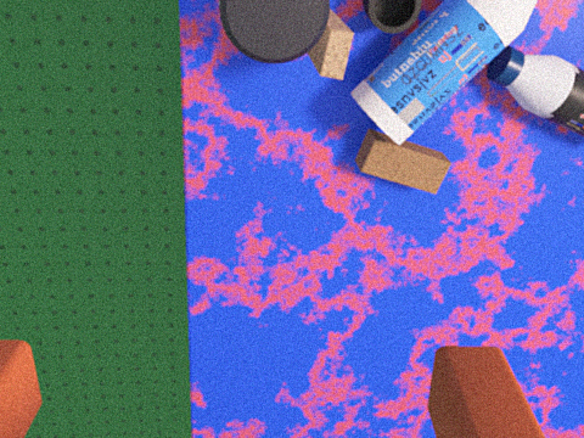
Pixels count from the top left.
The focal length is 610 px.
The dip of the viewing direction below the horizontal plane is 61°.
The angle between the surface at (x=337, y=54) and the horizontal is 0°.
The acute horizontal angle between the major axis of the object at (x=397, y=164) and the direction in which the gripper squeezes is 19°.
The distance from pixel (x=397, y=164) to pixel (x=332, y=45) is 15.2 cm.
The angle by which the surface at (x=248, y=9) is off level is 0°.
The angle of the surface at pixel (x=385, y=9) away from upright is 90°.
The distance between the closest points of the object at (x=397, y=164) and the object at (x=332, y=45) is 8.1 cm.
